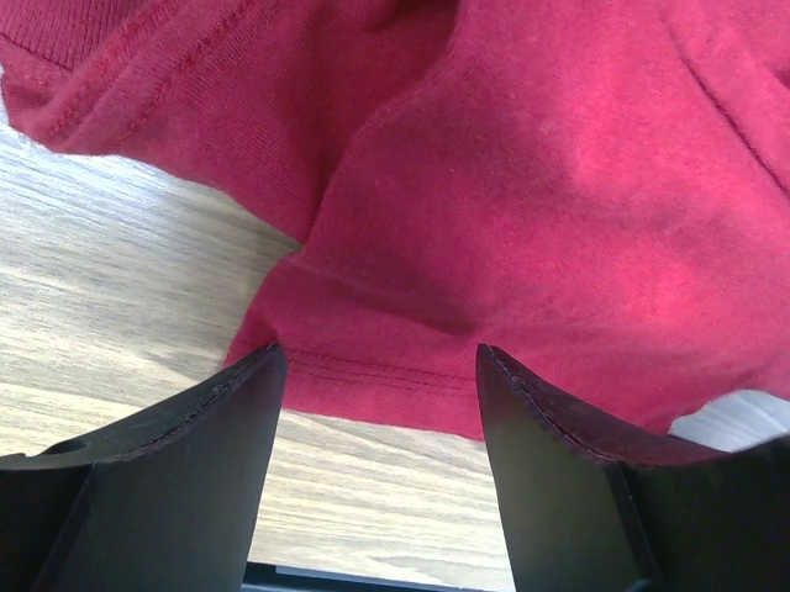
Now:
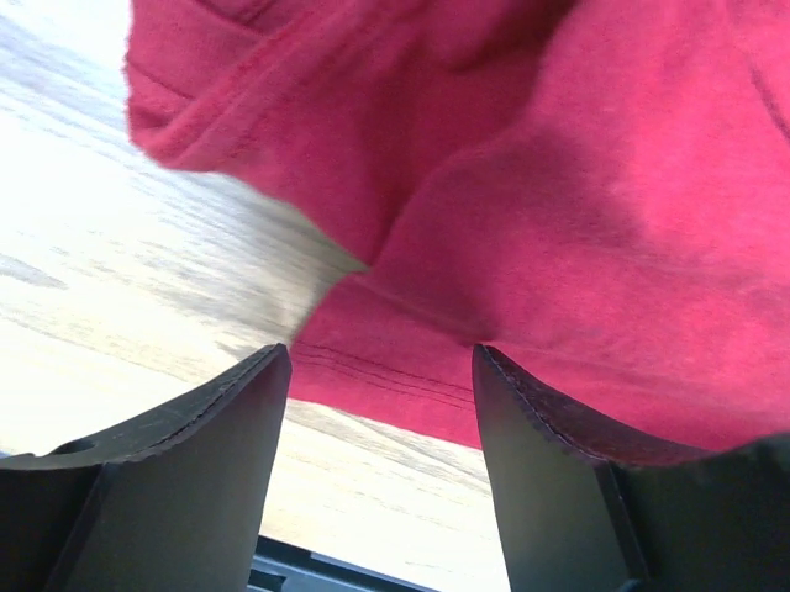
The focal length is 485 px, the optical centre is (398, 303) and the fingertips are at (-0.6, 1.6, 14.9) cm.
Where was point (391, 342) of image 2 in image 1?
[335, 329]
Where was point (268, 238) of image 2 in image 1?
[189, 230]
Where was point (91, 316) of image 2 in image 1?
out of view
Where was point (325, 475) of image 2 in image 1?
[282, 481]
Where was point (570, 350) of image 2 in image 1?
[515, 312]
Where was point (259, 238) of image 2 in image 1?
[179, 231]
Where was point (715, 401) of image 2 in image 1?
[652, 347]
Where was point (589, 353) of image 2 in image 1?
[533, 313]
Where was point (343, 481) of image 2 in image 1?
[302, 484]
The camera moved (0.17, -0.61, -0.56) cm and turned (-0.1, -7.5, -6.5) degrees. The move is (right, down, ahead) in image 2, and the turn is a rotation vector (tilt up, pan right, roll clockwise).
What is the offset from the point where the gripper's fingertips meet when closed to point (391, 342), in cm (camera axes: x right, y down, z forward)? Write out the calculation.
In image 1: (335, 329)
Lens distortion: small
With the camera's turn undone = (335, 329) rotated by (0.1, 7.5, 6.5) degrees = (396, 324)
Shift in y = 324 - 342 = -18 px
Pixels from centre = 324 - 303 = 21 px
Depth = (focal length * move down - pixels from centre * move ahead) / shift = (485 * (-0.61) - 21 * (-0.56)) / (-18) = (-295.85 - (-11.76)) / (-18) = -284.09 / (-18) = 15.8 cm
Right of the camera = (x - centre x) * depth / focal length = (391 - 398) * 15.8 / 485 = -0.2 cm
Down from the camera = (y - centre y) * depth / focal length = (342 - 303) * 15.8 / 485 = 1.3 cm
Offset = (right, down, depth) - fingertips = (-0.2, 1.3, 15.8) - (-0.6, 1.6, 14.9) = (0.4, -0.3, 0.9) cm
Between the fingers? maybe
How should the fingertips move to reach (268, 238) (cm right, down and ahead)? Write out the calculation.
In image 1: (189, 230)
Lens distortion: small
With the camera's turn undone = (189, 230) rotated by (0.1, 7.5, 6.5) degrees = (270, 214)
Shift in y = 214 - 238 = -24 px
Pixels from centre = 214 - 303 = -89 px
Depth = (focal length * move down - pixels from centre * move ahead) / shift = (485 * (-0.61) - (-89) * (-0.56)) / (-24) = (-295.85 - 49.84) / (-24) = -345.69 / (-24) = 14.4 cm
Right of the camera = (x - centre x) * depth / focal length = (268 - 398) * 14.4 / 485 = -3.9 cm
Down from the camera = (y - centre y) * depth / focal length = (238 - 303) * 14.4 / 485 = -1.9 cm
Offset = (right, down, depth) - fingertips = (-3.9, -1.9, 14.4) - (-0.6, 1.6, 14.9) = (-3.3, -3.5, -0.5) cm
Between the fingers? no
